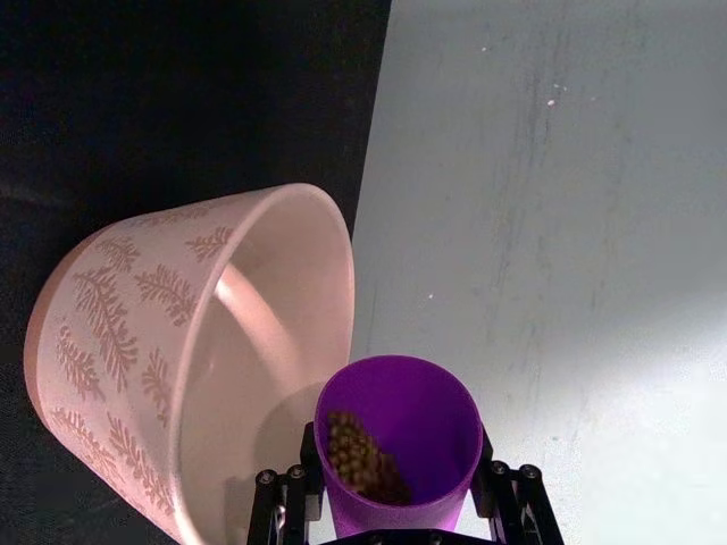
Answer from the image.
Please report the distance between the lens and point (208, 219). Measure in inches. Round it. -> Close to 5 inches.
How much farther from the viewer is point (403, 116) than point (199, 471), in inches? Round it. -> 22 inches farther.
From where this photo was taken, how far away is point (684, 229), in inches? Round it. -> 24 inches from the camera.
